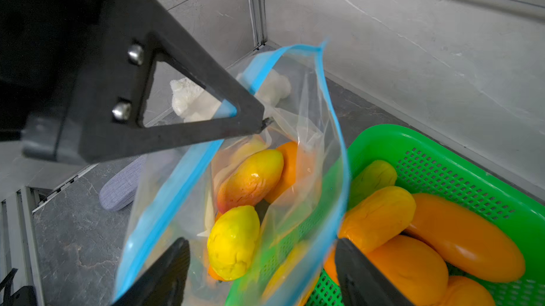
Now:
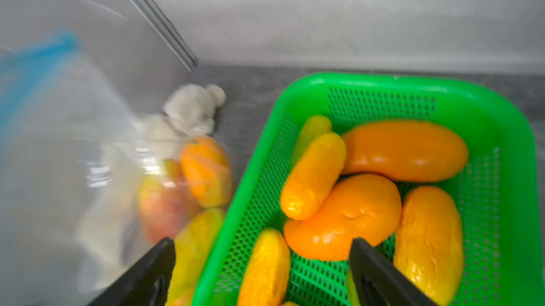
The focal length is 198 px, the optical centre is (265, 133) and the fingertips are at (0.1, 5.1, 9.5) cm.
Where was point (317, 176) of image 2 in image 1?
[386, 224]
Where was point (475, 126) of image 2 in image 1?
[543, 254]
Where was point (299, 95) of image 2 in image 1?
[382, 138]
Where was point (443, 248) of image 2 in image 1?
out of view
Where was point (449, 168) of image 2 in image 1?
[502, 276]
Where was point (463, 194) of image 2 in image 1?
[501, 303]
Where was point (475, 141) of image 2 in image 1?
[537, 267]
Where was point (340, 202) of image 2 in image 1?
[394, 256]
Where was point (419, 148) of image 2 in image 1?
[482, 246]
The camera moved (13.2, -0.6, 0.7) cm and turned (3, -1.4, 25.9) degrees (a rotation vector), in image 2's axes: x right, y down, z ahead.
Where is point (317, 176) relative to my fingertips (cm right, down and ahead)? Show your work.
In image 1: (386, 224)
Lens distortion: small
Without the rotation = (386, 224) rotated by (-3, 1.4, -25.9) degrees = (426, 172)
Disparity in x = 426 - 317 = 109 px
Pixels from centre = 426 - 265 = 161 px
Depth = (focal length · move right - pixels from centre · move ahead) / disparity = (198 · 13.2 - 161 · 0.7) / 109 = (2613.6 - 112.7) / 109 = 2500.9 / 109 = 22.9 cm
Right of the camera ≈ 6.1 cm
Down from the camera ≈ 4.7 cm
From the fingertips = (right, down, depth) - fingertips = (6.1, 4.7, 22.9) - (0.1, 5.1, 9.5) = (6.0, -0.4, 13.4) cm
If I closed now, would that point be between the fingertips? no
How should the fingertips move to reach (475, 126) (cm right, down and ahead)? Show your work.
In image 1: (543, 254)
Lens distortion: small
Without the rotation = (543, 254) rotated by (-3, 1.4, -25.9) degrees = (592, 129)
Disparity in x = 592 - 475 = 117 px
Pixels from centre = 592 - 265 = 327 px
Depth = (focal length · move right - pixels from centre · move ahead) / disparity = (198 · 13.2 - 327 · 0.7) / 117 = (2613.6 - 228.9) / 117 = 2384.7 / 117 = 20.4 cm
Right of the camera = (x - centre x) · depth / focal length = (475 - 265) · 20.4 / 198 = 21.6 cm
Down from the camera = (y - centre y) · depth / focal length = (126 - 133) · 20.4 / 198 = -0.7 cm
From the fingertips = (right, down, depth) - fingertips = (21.6, -0.7, 20.4) - (0.1, 5.1, 9.5) = (21.5, -5.8, 10.9) cm
If I closed now, would that point be between the fingertips? no
